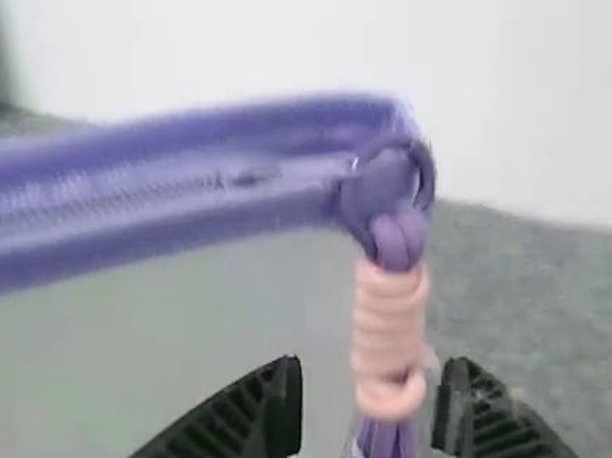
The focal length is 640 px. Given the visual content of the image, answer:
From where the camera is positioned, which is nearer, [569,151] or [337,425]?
[337,425]

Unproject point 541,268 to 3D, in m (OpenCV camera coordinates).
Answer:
(0.169, 0.029, 0.450)

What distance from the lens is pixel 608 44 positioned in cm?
42.8

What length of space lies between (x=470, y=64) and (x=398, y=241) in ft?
1.22

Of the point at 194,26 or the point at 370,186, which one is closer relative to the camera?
the point at 370,186

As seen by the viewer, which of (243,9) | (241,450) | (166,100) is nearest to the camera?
(241,450)

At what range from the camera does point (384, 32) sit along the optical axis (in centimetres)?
47.4

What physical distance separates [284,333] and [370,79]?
219mm

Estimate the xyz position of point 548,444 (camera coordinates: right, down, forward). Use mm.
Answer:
(37, 33, 94)

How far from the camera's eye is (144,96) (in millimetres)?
567

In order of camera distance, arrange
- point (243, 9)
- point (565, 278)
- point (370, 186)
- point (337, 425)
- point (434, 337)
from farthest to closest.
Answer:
point (243, 9), point (565, 278), point (434, 337), point (337, 425), point (370, 186)

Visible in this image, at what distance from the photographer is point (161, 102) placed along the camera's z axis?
564 mm

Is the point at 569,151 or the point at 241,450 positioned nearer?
the point at 241,450

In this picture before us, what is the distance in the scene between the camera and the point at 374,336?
0.14m

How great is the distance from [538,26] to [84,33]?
361 millimetres

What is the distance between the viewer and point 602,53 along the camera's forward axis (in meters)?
0.43

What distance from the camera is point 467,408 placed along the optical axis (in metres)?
0.11

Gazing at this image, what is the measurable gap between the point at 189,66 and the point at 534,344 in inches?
13.67

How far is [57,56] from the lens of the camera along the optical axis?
1.877 feet

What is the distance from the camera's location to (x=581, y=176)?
48.0 centimetres

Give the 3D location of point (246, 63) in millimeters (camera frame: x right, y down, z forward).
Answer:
(-47, -132, 522)

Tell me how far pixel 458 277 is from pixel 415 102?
144mm
